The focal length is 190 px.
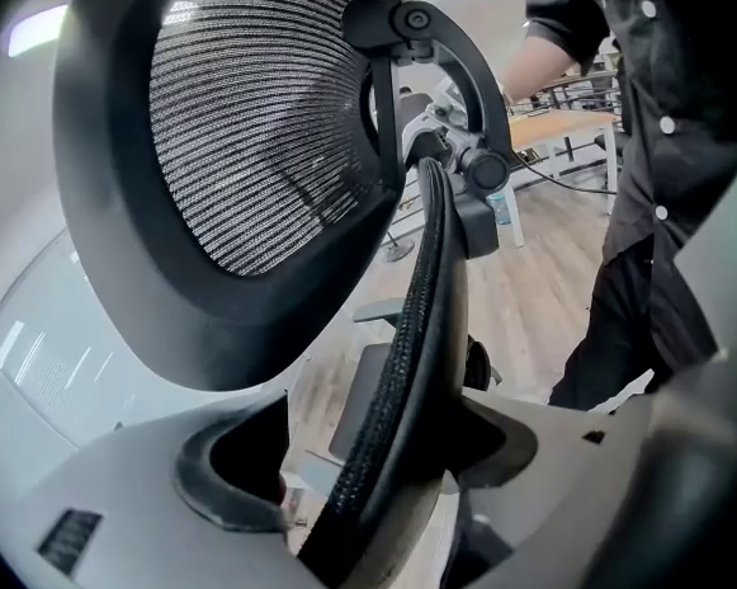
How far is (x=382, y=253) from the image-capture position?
7.746 feet

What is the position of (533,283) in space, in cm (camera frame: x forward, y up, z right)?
(94.0, 6.6, 98.9)

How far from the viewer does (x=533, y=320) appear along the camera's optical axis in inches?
32.37

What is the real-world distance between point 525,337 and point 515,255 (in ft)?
2.101

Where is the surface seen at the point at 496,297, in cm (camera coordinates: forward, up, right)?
(104.7, -1.9, 78.6)

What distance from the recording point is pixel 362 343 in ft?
5.048

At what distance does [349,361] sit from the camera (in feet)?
4.865

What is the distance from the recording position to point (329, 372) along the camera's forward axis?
5.020 ft

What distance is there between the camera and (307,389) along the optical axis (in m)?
1.533

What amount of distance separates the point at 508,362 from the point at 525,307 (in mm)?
341

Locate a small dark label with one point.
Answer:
(71,537)

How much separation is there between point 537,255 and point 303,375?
7.000 ft

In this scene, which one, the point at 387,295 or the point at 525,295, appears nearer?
the point at 525,295

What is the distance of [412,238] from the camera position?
7.235 ft

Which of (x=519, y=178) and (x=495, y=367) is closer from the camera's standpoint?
(x=495, y=367)

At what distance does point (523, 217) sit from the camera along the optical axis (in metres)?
1.308

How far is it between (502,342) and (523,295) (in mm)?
329
